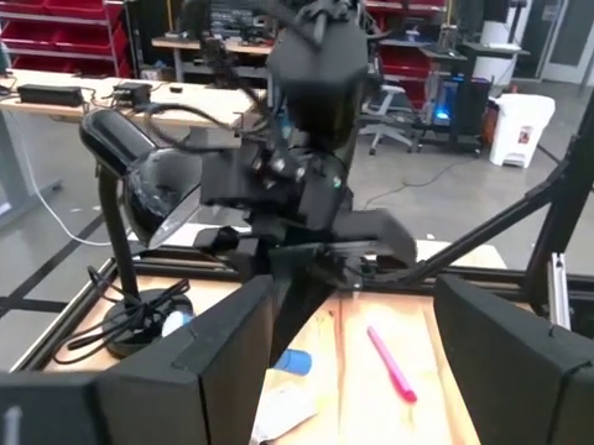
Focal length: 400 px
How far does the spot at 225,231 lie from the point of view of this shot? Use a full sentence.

In camera coordinates, the spot at 225,231 has a depth of 32.7 cm.

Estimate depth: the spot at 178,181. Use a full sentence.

The range from the camera to the spot at 178,181 is 42.7 cm.

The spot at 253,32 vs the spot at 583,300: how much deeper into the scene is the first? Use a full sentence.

Subtracting the depth of the spot at 583,300 from that of the spot at 253,32 gives 349.4 cm.

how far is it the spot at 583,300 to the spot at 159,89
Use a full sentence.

Between the spot at 583,300 and the spot at 159,89, the distance is 213.7 cm.

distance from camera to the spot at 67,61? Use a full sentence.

Looking through the camera, the spot at 67,61 is about 434.4 cm away.

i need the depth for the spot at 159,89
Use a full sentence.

The spot at 159,89 appears at a camera distance of 218.7 cm.

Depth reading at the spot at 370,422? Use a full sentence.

The depth at the spot at 370,422 is 47.8 cm.

